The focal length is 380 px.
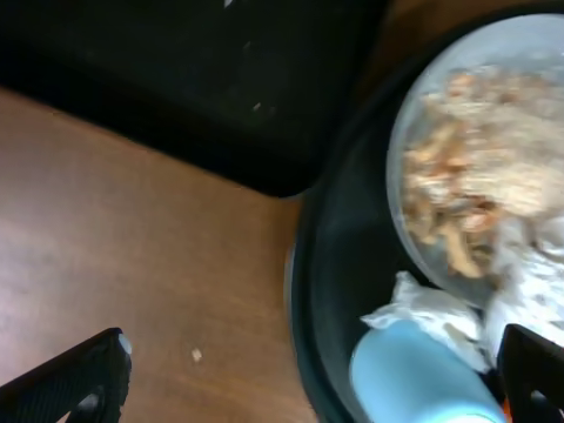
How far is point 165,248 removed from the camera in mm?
253

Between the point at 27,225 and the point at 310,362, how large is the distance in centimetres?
19.8

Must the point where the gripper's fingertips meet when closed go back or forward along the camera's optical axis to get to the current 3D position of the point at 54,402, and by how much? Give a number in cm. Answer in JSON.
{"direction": "back", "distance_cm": 2.2}

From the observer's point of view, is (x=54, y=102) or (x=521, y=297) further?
(x=54, y=102)

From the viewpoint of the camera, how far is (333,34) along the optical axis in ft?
0.772

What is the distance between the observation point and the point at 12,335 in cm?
26.0

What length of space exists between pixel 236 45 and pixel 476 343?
234 millimetres

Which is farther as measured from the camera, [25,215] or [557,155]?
[25,215]

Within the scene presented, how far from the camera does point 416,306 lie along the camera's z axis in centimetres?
22.7

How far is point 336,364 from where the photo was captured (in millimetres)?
258

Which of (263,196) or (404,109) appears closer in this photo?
(404,109)

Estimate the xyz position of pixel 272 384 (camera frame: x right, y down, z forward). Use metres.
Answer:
(-0.006, 0.120, 0.264)

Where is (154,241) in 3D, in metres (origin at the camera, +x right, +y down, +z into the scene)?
(-0.081, 0.019, 0.253)

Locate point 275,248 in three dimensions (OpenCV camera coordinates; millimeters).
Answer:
(-4, 24, 253)

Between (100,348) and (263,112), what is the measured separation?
0.596 ft

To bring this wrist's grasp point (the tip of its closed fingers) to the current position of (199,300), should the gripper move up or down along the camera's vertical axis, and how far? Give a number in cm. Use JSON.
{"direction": "down", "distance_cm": 2.4}

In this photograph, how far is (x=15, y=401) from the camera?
6.5 cm

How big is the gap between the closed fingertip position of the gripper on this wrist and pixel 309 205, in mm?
138

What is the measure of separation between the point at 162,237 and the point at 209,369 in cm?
9.5

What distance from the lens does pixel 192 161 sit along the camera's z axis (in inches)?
9.64

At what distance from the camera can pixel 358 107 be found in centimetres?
22.5

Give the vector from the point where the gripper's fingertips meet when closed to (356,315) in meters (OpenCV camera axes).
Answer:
(0.043, 0.036, 0.159)

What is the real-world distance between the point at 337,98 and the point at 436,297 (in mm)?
139

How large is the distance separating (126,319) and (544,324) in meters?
0.263

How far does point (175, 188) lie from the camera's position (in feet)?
0.817
